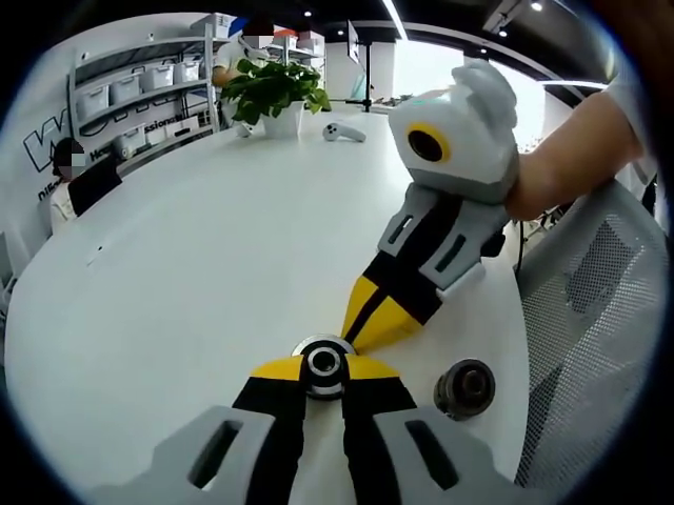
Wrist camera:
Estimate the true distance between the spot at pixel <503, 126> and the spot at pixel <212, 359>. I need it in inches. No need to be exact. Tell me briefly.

The spot at pixel <503, 126> and the spot at pixel <212, 359> are 10 in apart.

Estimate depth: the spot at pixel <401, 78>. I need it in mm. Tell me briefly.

The spot at pixel <401, 78> sits 3524 mm from the camera.

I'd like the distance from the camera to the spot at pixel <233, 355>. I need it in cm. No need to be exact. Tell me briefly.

From the lens, the spot at pixel <233, 355> is about 14 cm away.

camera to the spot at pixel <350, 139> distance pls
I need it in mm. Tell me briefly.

The spot at pixel <350, 139> sits 627 mm from the camera.

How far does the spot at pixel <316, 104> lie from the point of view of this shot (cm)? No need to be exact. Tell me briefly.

The depth of the spot at pixel <316, 104> is 61 cm.

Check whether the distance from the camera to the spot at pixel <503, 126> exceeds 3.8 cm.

yes

